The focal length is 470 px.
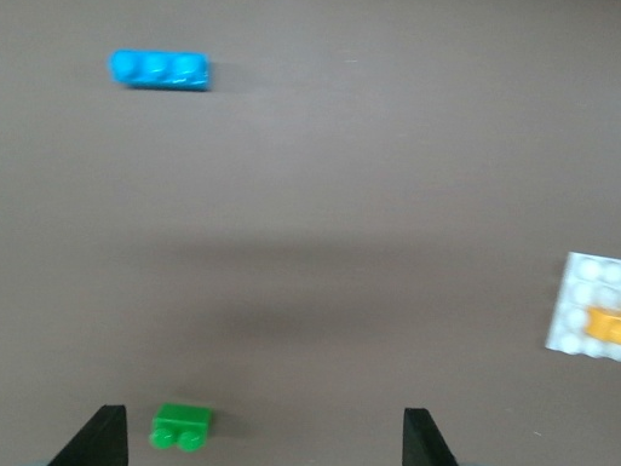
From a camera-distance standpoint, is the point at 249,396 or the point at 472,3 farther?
the point at 249,396

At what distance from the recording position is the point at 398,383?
0.599 meters

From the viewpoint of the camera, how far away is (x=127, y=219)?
550 mm

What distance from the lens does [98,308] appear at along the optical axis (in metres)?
0.565

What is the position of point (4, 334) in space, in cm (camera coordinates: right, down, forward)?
(-38.1, 12.6, 56.5)

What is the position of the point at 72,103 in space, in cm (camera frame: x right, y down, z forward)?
(-27.2, -14.8, 52.7)

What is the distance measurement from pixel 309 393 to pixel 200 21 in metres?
0.464

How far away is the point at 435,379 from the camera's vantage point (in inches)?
23.64

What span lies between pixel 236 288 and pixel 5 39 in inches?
15.06

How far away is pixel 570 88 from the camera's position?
550 millimetres

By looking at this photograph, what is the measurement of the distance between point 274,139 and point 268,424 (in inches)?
14.17

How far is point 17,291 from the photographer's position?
558 millimetres

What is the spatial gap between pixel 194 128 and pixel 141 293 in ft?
0.685

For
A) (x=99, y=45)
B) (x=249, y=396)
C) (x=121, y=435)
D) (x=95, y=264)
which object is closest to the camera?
(x=121, y=435)

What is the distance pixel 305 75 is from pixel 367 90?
0.072 metres

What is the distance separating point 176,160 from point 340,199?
198 millimetres

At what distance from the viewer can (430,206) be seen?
0.565 meters

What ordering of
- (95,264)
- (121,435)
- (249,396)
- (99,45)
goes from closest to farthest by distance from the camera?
(121,435)
(99,45)
(95,264)
(249,396)

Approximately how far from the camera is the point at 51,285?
558mm

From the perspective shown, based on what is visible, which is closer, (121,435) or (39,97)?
(121,435)

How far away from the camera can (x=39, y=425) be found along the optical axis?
587mm

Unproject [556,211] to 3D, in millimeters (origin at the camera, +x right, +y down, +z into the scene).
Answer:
(296, -26, 572)

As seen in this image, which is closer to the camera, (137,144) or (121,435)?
(121,435)
